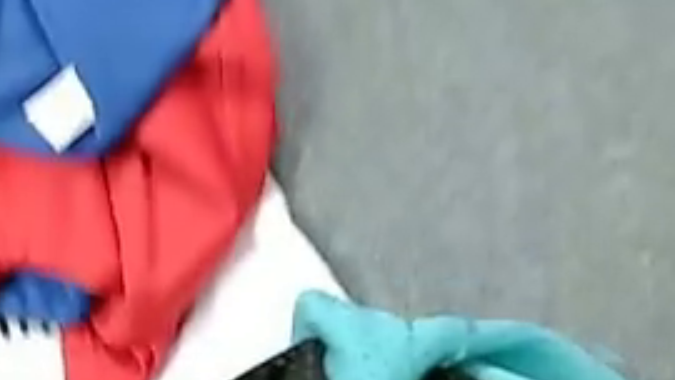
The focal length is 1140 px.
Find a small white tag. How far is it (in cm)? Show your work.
Pixel: (61, 108)
Edge pixels: (38, 129), (87, 90)
Apparent size = √((87 - 38)² + (129 - 90)²) = 63 px
True size ≈ 2.0 cm
Distance = focal length · true size / apparent size = 1140 · 2.0 / 63 = 36.2 cm
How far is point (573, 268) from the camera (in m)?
0.429
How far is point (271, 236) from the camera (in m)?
0.395
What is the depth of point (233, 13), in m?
0.388
